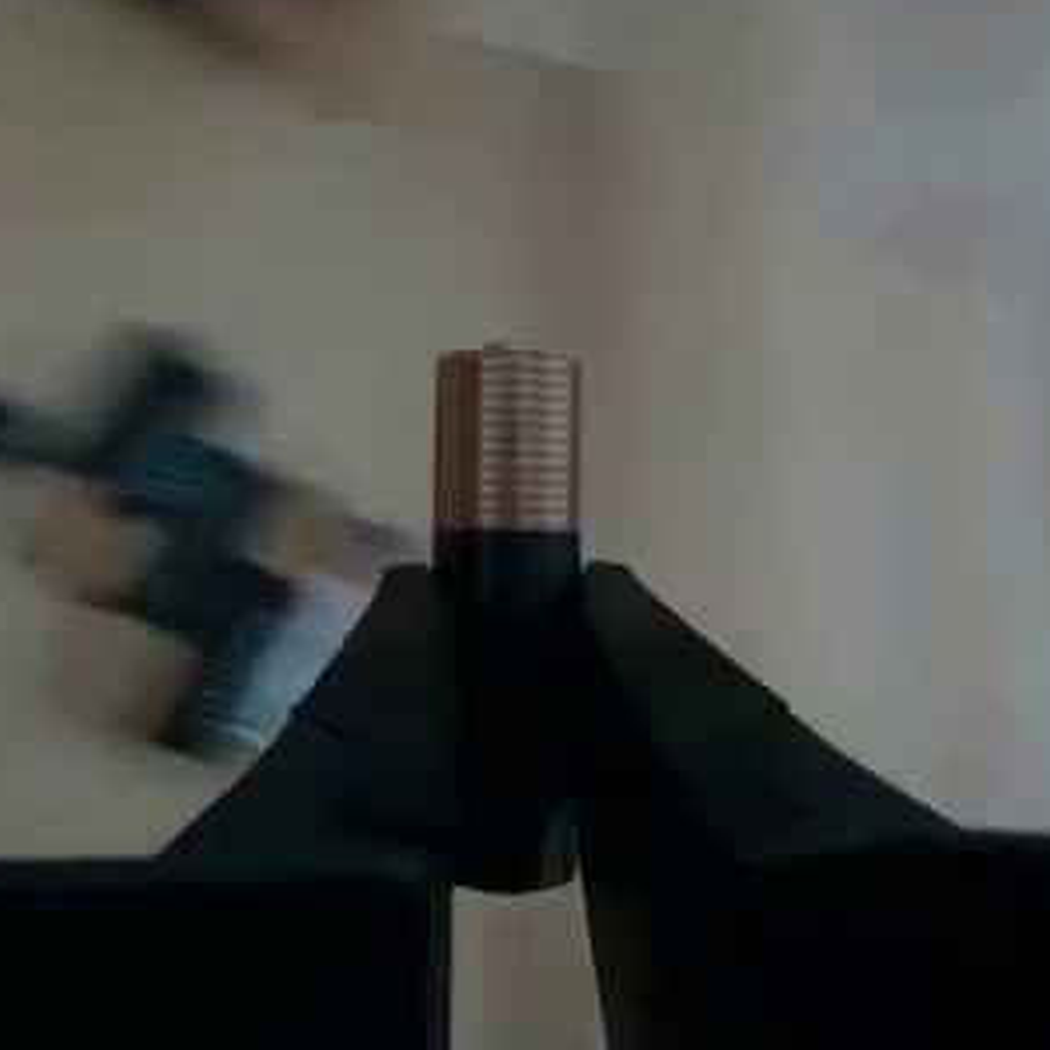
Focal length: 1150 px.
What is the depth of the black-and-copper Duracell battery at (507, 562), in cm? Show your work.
Actual size ≈ 4.6 cm
Endpoints: (507, 344), (507, 890)
Size in pixels = 890 - 344 = 546 px
Distance from the camera = focal length * actual size / size in pixels = 1150 * 4.6 / 546 = 9.7 cm
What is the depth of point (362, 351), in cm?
21.1
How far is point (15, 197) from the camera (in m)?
0.197
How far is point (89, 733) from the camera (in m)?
0.180
